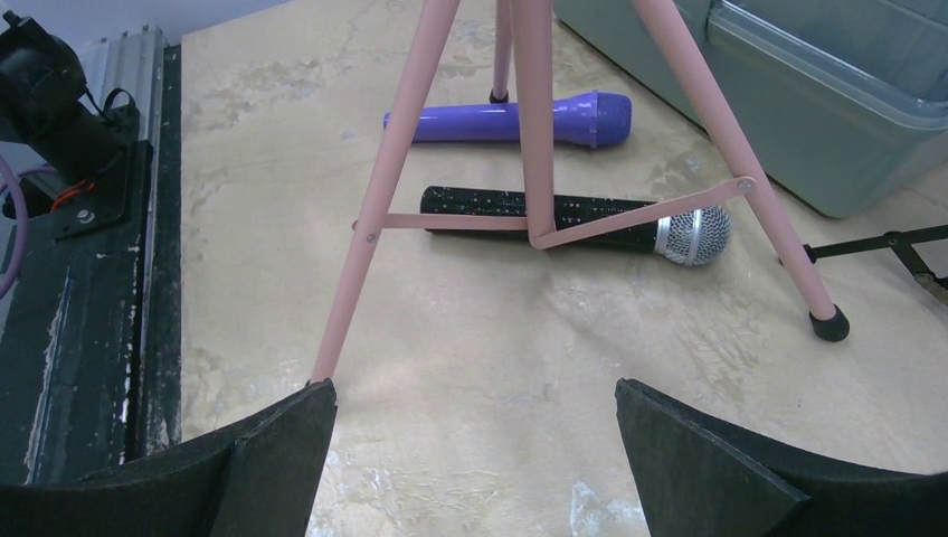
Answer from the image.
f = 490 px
If the photo were read like a map with north at the top, which of the tripod at column 531, row 34 or the black silver-headed microphone at column 685, row 237 would be further south? Return JSON. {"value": "the black silver-headed microphone"}
When rendering a z-buffer whose values increase with distance from the camera, which has the larger value, the black silver-headed microphone at column 685, row 237 or the tripod at column 531, row 34? Return JSON. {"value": "the black silver-headed microphone"}
A graduated filter darkens the photo progressively toward its bottom edge. Which of the tripod at column 531, row 34 or the black silver-headed microphone at column 685, row 237 gets darkened more? Return JSON. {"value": "the black silver-headed microphone"}
Suppose a fan blew on the black silver-headed microphone at column 685, row 237 from the side that faces the centre of the picture. Which way would it get pushed, left or right? Return JSON. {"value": "right"}
If this photo were flipped left-to-right, on which side would the black silver-headed microphone at column 685, row 237 appear, left or right? Return JSON. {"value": "left"}
Would a depth camera at this viewpoint give the black silver-headed microphone at column 685, row 237 a lesser depth reading than the tripod at column 531, row 34? Return JSON. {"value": "no"}
